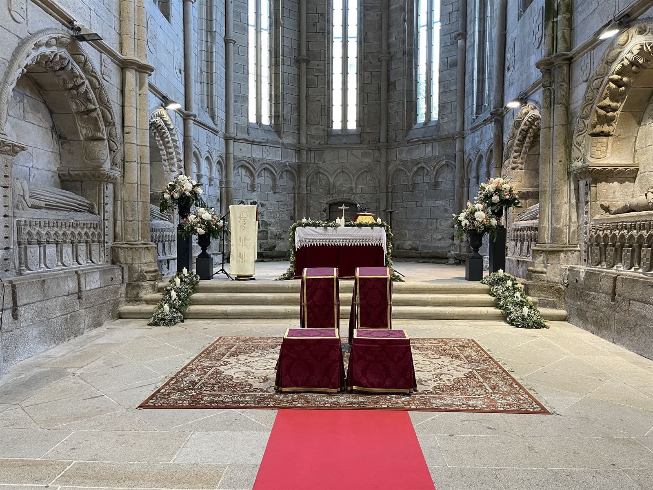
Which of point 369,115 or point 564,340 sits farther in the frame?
point 369,115

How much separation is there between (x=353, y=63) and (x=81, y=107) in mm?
10834

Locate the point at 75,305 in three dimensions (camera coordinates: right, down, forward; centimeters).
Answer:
(-338, 82, 614)

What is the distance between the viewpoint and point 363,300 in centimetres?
455

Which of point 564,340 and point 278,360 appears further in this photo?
point 564,340

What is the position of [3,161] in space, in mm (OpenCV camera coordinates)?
(-3438, -889, 4855)

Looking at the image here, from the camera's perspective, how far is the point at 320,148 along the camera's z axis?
15523mm

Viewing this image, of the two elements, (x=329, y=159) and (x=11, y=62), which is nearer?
(x=11, y=62)

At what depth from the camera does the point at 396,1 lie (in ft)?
48.9

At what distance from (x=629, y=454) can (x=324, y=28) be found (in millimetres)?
15363

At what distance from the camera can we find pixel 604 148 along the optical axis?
6.78 meters

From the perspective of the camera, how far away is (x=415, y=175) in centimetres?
1474

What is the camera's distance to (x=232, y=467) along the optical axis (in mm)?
2727

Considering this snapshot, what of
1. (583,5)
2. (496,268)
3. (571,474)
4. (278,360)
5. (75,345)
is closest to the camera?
(571,474)

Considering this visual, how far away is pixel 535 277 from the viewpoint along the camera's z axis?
762cm

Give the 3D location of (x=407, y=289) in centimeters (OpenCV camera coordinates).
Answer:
(140, 77, 793)

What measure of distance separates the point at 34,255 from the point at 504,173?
904cm

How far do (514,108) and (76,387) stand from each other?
373 inches

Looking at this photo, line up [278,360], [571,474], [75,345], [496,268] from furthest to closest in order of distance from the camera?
[496,268], [75,345], [278,360], [571,474]

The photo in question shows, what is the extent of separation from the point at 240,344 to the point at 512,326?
3986 mm

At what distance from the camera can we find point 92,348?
546 centimetres

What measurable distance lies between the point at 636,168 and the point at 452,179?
285 inches

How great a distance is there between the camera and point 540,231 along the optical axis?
25.2ft
